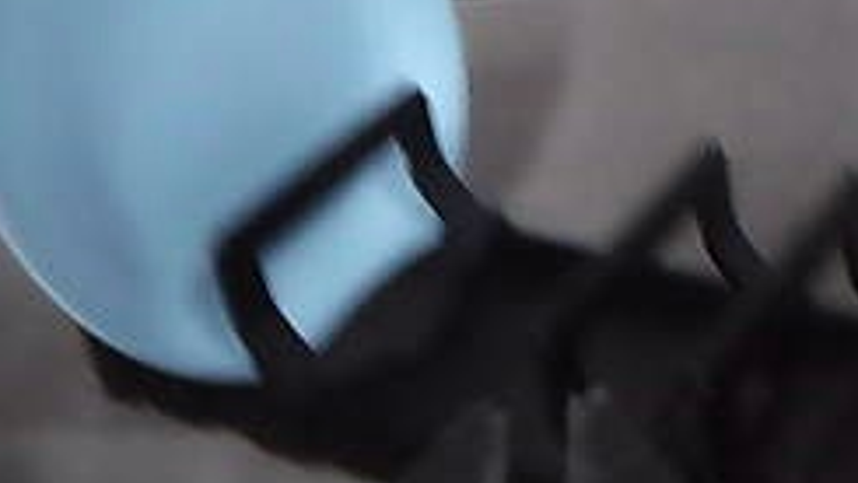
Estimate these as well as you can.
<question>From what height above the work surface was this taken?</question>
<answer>33.3 cm</answer>
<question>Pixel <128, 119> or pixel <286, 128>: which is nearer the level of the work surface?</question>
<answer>Pixel <286, 128></answer>
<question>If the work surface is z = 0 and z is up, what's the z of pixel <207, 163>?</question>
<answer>7.1 cm</answer>
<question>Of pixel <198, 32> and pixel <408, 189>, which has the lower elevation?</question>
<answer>Pixel <408, 189></answer>
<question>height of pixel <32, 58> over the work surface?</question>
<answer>13.2 cm</answer>
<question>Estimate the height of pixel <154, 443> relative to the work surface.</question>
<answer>0.0 cm</answer>
